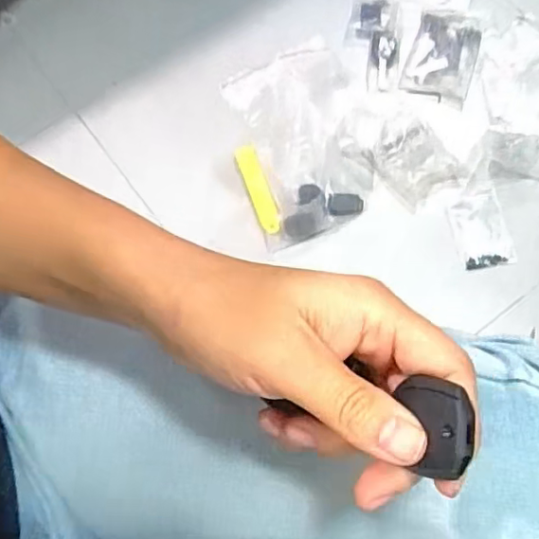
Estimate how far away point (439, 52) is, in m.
0.767
